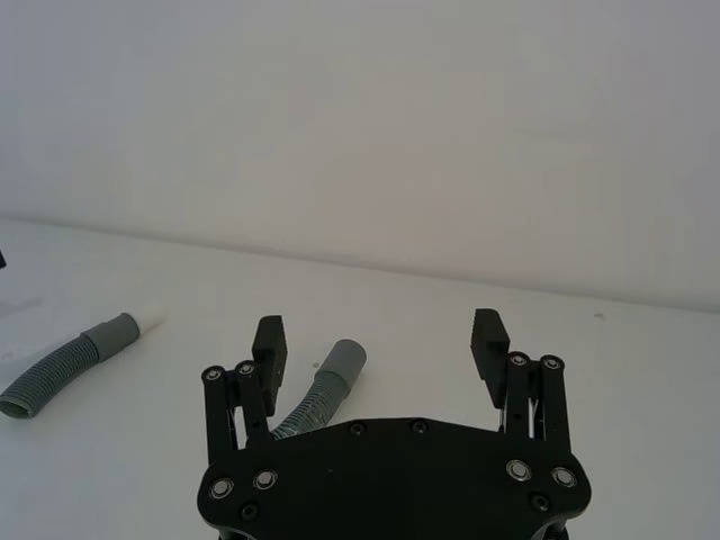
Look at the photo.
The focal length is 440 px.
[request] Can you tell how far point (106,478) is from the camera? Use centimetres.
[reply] 27.2 cm
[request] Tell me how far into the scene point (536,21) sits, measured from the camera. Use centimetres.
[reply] 34.0 cm
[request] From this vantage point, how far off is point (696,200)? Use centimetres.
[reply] 37.9 cm
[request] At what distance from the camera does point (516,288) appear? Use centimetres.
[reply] 46.2 cm
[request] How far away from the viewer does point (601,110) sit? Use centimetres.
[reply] 36.1 cm
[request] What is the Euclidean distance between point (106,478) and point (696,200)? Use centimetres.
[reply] 49.8 cm
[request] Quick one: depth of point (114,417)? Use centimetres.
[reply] 30.7 cm
